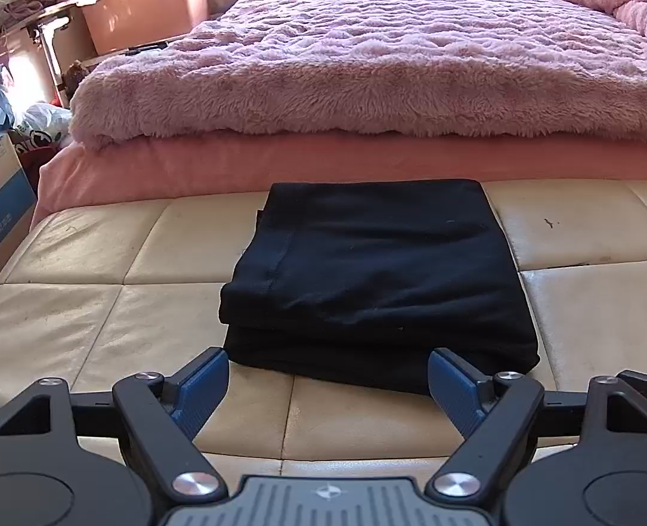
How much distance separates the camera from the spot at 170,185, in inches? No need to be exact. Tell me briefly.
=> Looking through the camera, the spot at 170,185 is about 22 in away.
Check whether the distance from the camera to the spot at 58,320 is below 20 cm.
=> No
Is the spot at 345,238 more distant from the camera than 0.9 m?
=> No
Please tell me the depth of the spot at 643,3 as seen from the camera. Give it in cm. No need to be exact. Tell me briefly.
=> The z-distance from the camera to the spot at 643,3 is 87 cm.
